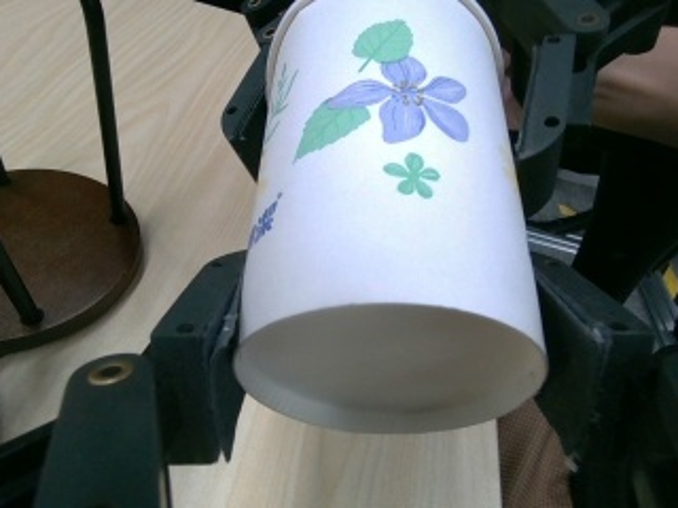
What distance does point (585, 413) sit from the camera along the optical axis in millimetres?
70

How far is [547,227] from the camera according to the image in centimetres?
132.9

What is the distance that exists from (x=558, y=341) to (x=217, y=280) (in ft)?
0.20

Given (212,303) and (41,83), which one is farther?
(41,83)

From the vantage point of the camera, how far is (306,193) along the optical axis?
7.5cm

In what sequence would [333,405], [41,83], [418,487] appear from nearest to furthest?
[333,405] < [418,487] < [41,83]

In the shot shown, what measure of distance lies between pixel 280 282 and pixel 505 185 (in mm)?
43

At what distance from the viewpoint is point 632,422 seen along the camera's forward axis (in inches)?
2.73

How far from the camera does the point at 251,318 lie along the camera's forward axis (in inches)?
2.90

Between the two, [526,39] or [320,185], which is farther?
[526,39]

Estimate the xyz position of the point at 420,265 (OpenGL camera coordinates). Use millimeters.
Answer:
(12, -2, -66)

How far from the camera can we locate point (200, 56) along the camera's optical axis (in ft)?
1.26

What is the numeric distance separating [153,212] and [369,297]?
223mm

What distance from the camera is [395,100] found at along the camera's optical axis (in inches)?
3.09

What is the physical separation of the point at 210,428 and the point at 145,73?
34.9cm

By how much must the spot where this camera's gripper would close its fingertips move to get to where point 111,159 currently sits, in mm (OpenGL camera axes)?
(-111, 50, -91)

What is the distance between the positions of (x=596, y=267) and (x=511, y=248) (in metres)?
0.43

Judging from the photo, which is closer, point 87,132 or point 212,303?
point 212,303

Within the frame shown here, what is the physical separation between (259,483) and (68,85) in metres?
0.30

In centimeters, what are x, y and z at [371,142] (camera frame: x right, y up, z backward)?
(0.5, 1.8, -7.5)

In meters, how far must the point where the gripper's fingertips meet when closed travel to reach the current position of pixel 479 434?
0.13

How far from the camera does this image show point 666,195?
0.37 m

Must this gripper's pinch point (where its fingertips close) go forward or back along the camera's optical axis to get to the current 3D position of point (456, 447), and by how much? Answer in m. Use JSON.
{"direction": "forward", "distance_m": 0.085}

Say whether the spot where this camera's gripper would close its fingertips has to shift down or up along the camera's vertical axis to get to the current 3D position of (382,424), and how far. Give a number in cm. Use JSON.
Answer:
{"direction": "down", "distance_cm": 2.7}

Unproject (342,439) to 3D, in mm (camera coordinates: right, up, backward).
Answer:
(1, -77, -191)

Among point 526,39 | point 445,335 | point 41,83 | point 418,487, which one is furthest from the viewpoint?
point 41,83

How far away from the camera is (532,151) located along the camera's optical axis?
8.6cm
